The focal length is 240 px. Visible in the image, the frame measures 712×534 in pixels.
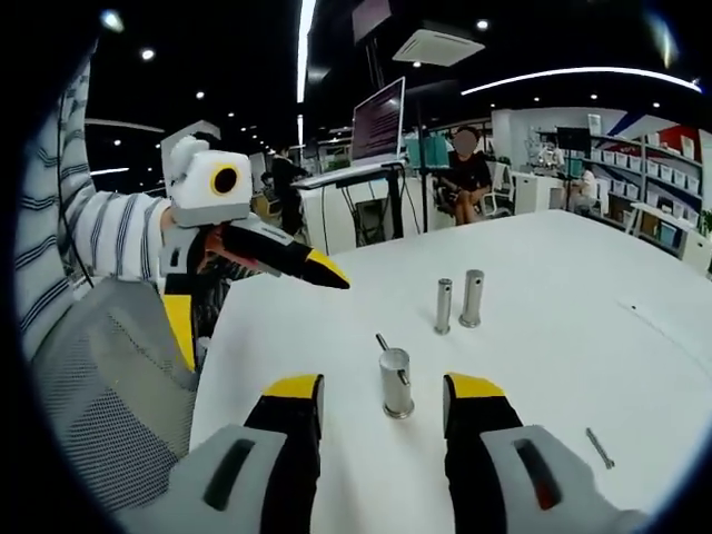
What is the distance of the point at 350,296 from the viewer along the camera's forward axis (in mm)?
345

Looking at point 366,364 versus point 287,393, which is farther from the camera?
point 366,364

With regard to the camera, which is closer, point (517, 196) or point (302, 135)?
point (517, 196)

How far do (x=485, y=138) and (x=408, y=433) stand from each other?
6533 mm

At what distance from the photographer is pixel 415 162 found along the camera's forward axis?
179.8 centimetres

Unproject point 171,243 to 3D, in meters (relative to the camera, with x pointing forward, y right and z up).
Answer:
(0.137, -0.158, 0.023)

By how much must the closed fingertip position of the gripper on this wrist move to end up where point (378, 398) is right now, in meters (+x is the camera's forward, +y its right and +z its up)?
(0.059, 0.003, -0.049)

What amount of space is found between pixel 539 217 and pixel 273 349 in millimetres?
838

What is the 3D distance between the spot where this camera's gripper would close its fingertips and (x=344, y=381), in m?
0.10

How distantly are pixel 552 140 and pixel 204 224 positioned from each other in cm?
610.6

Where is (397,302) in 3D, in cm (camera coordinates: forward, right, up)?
(31.9, 3.7, -4.2)

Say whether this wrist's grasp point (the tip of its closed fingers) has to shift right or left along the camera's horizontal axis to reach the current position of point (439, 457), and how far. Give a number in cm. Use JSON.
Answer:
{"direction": "right", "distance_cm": 4.6}

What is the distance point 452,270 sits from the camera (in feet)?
1.24

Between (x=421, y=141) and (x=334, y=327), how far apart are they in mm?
1735

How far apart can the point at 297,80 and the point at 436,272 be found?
4.09 metres

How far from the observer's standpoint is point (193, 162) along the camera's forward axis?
0.14 metres

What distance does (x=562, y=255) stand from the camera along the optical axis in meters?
0.38

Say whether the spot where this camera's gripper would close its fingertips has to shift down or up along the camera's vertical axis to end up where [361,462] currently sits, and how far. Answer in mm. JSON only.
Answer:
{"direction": "down", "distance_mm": 77}

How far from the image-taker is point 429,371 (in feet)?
0.67

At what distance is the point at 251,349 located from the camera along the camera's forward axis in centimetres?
25.5

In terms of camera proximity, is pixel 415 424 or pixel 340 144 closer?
pixel 415 424

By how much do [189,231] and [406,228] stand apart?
2057 millimetres

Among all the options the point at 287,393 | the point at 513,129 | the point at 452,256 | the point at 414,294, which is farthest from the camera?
the point at 513,129

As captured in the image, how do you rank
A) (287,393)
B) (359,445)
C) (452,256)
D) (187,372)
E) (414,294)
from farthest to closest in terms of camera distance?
(452,256), (414,294), (187,372), (359,445), (287,393)

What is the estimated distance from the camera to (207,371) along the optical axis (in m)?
0.22

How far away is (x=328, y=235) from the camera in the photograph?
1.98m

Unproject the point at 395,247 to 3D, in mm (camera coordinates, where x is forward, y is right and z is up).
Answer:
(508, 54, 52)
